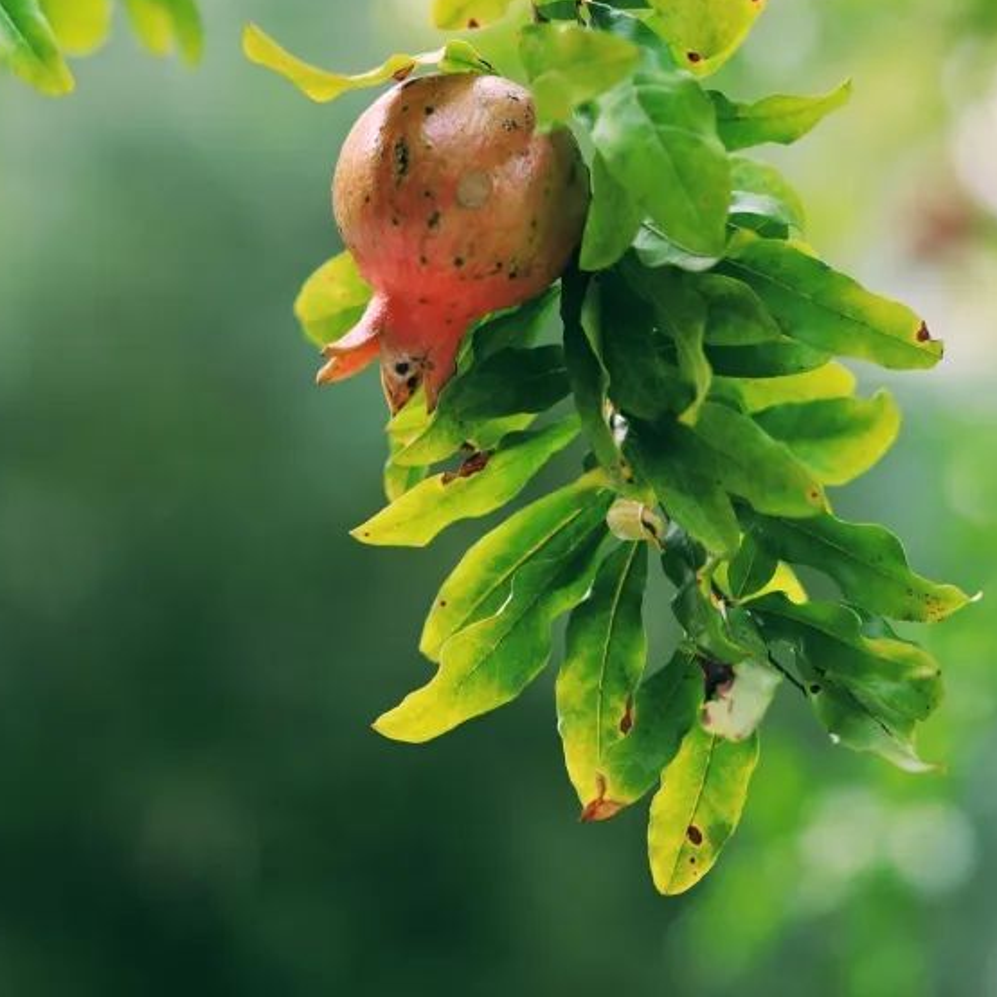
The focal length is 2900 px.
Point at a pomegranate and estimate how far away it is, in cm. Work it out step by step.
Position in the image: (449, 222)
Endpoints: (387, 402), (504, 83)
Apparent size = √((504 − 387)² + (402 − 83)²) = 340 px
Physical size ≈ 7.5 cm
Distance from the camera = focal length × physical size ÷ apparent size = 2900 × 7.5 ÷ 340 = 64.0 cm
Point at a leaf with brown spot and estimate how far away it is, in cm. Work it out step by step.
Position in the image: (699, 807)
Endpoints: (661, 891), (727, 742)
Apparent size = √((727 − 661)² + (891 − 742)²) = 163 px
Physical size ≈ 3.7 cm
Distance from the camera = focal length × physical size ÷ apparent size = 2900 × 3.7 ÷ 163 = 65.8 cm
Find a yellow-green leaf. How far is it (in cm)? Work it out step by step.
Position in the image: (467, 488)
Endpoints: (360, 540), (580, 429)
Apparent size = √((580 − 360)² + (540 − 429)²) = 246 px
Physical size ≈ 5.7 cm
Distance from the camera = focal length × physical size ÷ apparent size = 2900 × 5.7 ÷ 246 = 67.2 cm
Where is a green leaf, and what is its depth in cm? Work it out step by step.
Position in the image: (605, 684)
Endpoints: (594, 819), (616, 542)
Apparent size = √((616 − 594)² + (819 − 542)²) = 278 px
Physical size ≈ 6.3 cm
Distance from the camera = focal length × physical size ÷ apparent size = 2900 × 6.3 ÷ 278 = 65.7 cm
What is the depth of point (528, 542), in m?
0.667
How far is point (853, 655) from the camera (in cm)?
64.0
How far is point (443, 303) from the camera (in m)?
0.643
